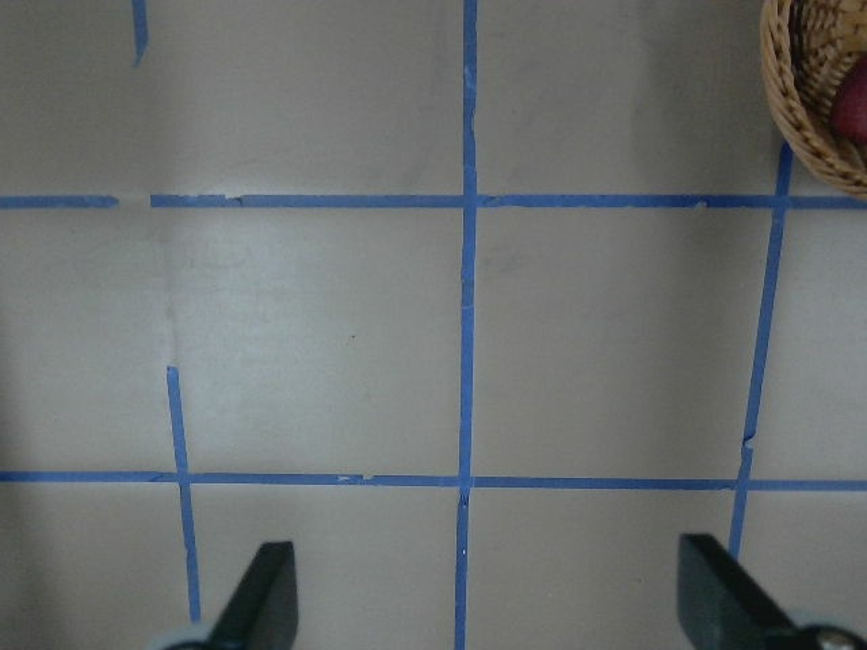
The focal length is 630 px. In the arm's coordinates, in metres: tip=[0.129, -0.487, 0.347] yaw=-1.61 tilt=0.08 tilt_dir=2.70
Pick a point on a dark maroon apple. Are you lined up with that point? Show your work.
Dark maroon apple: at (844, 104)
Spot straight below the gripper: (464, 317)
Error right in the picture ~ 0.252 m
Error up in the picture ~ 0.150 m
Picture right, in the arm's axes = (cos(yaw), sin(yaw)) = (cos(-1.61), sin(-1.61)) = (-0.039, -0.999)
Picture up, in the arm's axes = (-sin(yaw), cos(yaw)) = (0.999, -0.039)
Move = error right * picture right + error up * picture up = 0.252 * (-0.039, -0.999) + 0.150 * (0.999, -0.039) = (0.140, -0.258) m
Goal = tip + move = (0.129, -0.487) + (0.140, -0.258) = (0.269, -0.745) m
Length of the move = sqrt(0.140**2 + (-0.258)**2) = 0.294 m
Lined up (within 0.02 m)? 0.294 >= 0.02, so no
